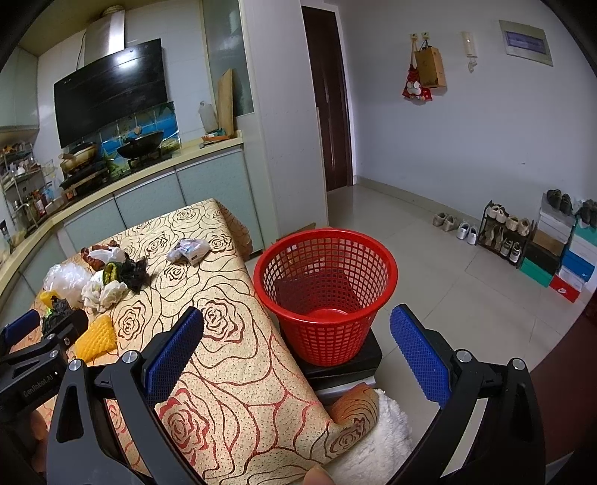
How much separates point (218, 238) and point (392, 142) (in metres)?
2.002

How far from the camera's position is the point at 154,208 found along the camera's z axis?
39.82 inches

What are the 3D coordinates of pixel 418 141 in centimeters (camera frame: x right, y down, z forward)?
(103.1, -88.0, 161.1)

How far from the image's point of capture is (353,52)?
1.607m

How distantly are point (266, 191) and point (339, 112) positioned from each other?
1.511 metres

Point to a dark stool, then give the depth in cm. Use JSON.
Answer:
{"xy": [343, 366], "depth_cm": 37.2}

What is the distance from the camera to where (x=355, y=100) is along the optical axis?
76.76 inches

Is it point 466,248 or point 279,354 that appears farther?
point 466,248

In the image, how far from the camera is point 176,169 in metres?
1.001

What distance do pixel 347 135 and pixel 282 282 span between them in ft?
7.281

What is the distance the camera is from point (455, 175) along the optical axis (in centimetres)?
145.4

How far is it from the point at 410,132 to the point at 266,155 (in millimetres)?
1414

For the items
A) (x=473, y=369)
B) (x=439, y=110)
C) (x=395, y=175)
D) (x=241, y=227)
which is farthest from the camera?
(x=395, y=175)

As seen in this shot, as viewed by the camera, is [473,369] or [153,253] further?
[153,253]

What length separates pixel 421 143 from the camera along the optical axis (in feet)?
5.243

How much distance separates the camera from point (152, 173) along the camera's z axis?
94.0 centimetres

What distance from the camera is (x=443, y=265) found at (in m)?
1.190

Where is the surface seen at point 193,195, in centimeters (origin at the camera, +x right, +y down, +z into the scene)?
(-54.1, -25.9, 110.5)
